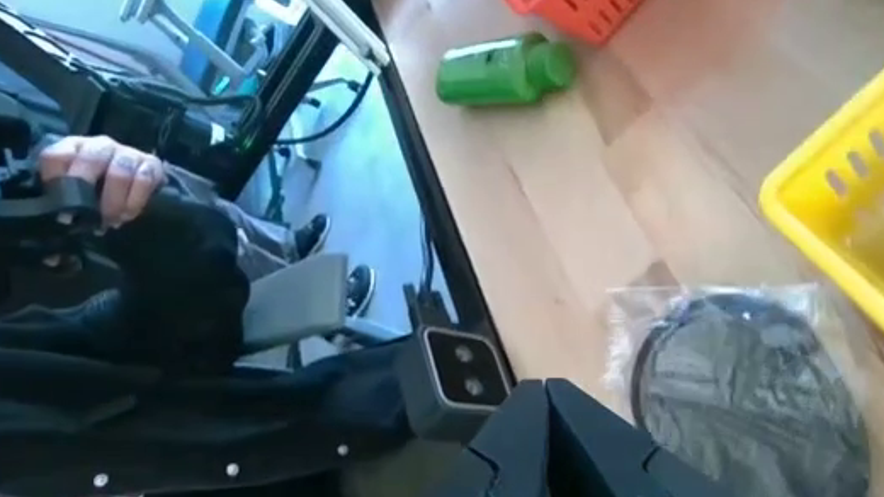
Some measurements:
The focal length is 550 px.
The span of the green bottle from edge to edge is 4cm.
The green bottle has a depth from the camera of 31cm.
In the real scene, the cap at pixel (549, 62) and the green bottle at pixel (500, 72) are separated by 3cm, point to point.
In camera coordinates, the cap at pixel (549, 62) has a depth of 30cm.
